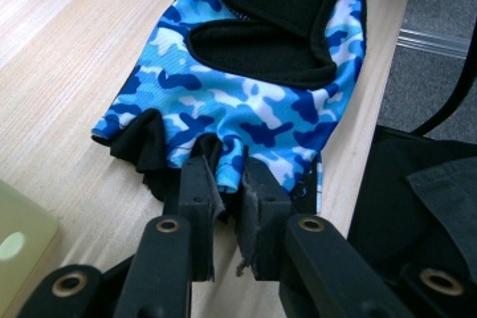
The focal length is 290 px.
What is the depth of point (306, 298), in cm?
6.2
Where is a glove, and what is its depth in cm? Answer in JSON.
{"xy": [244, 76], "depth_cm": 9.0}
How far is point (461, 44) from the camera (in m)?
1.023
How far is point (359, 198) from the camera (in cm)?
21.1
